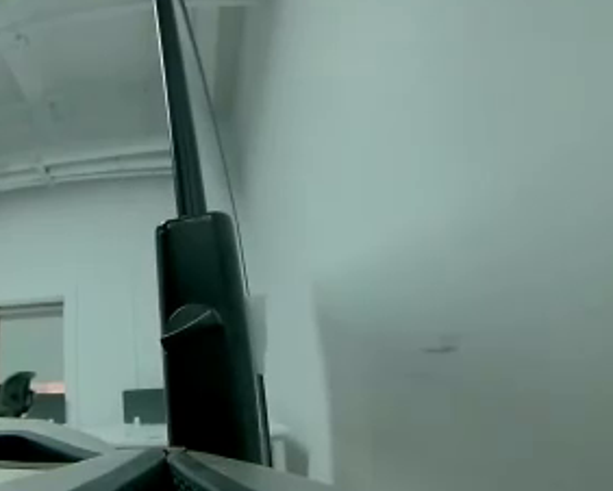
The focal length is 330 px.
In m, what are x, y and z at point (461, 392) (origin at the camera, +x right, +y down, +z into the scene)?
(0.358, 0.304, 0.719)

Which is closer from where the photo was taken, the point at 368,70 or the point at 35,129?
the point at 368,70

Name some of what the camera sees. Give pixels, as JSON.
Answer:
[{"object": "post", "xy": [211, 340]}]

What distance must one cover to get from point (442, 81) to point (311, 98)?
28.53 inches

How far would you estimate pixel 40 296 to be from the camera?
71.75 inches

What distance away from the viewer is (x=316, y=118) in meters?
1.359

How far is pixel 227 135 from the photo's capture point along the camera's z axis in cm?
286.2

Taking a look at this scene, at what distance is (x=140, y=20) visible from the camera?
184.4 cm

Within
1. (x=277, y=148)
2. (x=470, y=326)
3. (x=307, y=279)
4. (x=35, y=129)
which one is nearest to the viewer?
(x=470, y=326)

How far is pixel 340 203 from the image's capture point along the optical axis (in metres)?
1.245

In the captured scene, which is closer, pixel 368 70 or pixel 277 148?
pixel 368 70

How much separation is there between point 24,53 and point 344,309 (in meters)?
2.550

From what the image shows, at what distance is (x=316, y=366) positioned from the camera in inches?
57.87

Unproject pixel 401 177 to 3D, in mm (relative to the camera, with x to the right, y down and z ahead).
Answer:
(253, -179, 929)

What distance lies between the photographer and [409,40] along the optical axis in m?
0.811

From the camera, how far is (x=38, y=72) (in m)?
1.785

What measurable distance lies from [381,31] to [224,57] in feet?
5.955

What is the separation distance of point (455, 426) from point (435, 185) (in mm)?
537
